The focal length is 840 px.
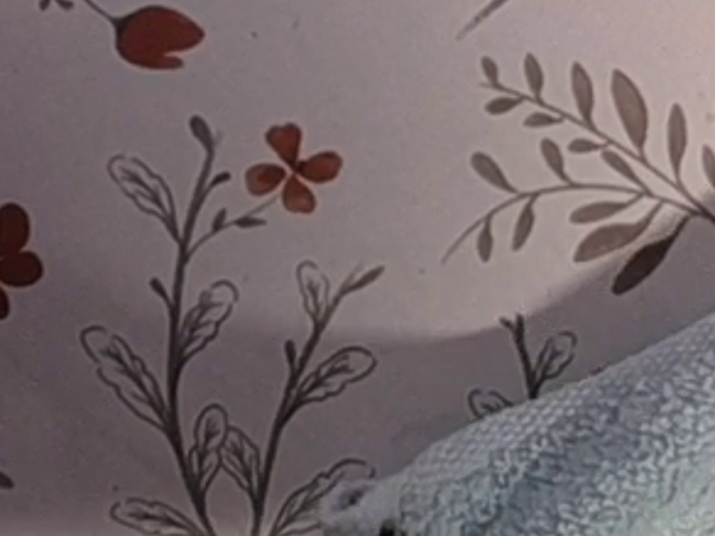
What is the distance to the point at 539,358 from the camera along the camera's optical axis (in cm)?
12.1

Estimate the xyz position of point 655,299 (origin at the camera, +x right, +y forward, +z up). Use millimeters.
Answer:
(45, 121, -6)

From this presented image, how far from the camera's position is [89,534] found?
0.391 ft

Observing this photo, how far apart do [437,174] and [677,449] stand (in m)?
0.051

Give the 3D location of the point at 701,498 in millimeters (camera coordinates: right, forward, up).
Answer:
(47, 107, -33)

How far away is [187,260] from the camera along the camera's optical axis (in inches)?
4.50

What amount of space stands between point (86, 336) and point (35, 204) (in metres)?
0.020

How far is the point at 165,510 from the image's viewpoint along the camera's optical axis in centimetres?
11.9

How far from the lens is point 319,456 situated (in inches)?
4.72

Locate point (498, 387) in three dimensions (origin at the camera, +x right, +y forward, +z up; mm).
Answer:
(20, 121, -18)

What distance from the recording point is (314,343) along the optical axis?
0.385ft

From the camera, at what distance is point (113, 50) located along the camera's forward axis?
10.9 cm

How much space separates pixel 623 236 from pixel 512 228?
17 mm

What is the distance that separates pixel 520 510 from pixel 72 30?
0.088 m

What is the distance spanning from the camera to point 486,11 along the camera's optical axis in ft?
0.369

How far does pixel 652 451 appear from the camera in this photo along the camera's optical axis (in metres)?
0.106

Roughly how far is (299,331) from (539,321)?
0.114 ft

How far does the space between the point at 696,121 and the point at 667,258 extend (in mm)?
21
